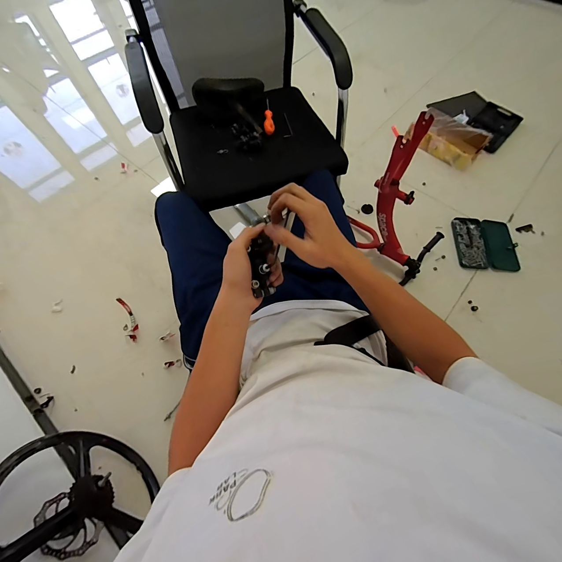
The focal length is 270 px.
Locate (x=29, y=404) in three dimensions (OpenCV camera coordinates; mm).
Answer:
(-847, 414, 900)

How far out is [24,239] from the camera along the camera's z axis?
1.204 meters

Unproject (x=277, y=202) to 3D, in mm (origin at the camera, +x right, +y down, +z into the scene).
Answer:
(-5, -107, 366)

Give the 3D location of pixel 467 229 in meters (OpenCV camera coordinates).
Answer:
(0.816, -0.226, 1.170)

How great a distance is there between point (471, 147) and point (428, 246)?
71.7 centimetres

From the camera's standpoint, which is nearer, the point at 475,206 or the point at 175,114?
the point at 175,114

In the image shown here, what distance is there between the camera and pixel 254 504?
19.5cm

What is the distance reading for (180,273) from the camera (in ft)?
1.813

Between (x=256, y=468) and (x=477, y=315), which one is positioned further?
(x=477, y=315)

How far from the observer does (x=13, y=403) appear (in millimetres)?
860

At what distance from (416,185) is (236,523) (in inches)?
61.14

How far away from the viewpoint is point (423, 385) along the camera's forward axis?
30.5 centimetres

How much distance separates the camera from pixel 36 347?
100.4cm

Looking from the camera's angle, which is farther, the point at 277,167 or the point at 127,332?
the point at 127,332

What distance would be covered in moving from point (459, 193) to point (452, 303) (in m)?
0.659

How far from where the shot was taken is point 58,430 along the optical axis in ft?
2.858

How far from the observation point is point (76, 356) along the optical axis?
98.0 centimetres

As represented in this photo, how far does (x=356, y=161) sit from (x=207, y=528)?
150.6 cm

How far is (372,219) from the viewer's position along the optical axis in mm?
1206

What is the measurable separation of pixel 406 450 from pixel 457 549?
66 mm

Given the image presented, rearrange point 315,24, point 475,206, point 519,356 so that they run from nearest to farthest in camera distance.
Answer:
point 315,24 → point 519,356 → point 475,206

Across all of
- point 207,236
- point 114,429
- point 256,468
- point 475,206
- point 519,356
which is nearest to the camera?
point 256,468
